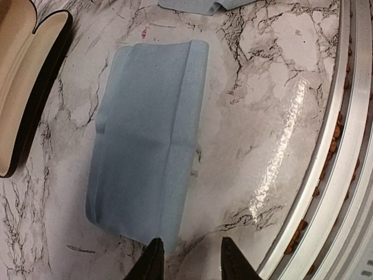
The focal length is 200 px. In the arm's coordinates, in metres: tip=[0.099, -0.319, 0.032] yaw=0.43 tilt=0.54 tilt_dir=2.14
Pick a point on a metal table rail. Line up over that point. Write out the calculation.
Metal table rail: at (343, 151)
Spot straight below the gripper: (195, 232)
Error right in the picture ~ 0.110 m
Error up in the picture ~ 0.048 m
Picture right, in the arm's axes = (cos(yaw), sin(yaw)) = (cos(0.43), sin(0.43)) = (0.909, 0.417)
Picture up, in the arm's axes = (-sin(yaw), cos(yaw)) = (-0.417, 0.909)
Move = error right * picture right + error up * picture up = 0.110 * (0.909, 0.417) + 0.048 * (-0.417, 0.909) = (0.080, 0.090) m
New position = tip + move = (0.099, -0.319) + (0.080, 0.090) = (0.179, -0.229) m
Length of the move = sqrt(0.080**2 + 0.090**2) = 0.120 m
Lined up before moving (within 0.02 m)? 0.120 >= 0.02, so no
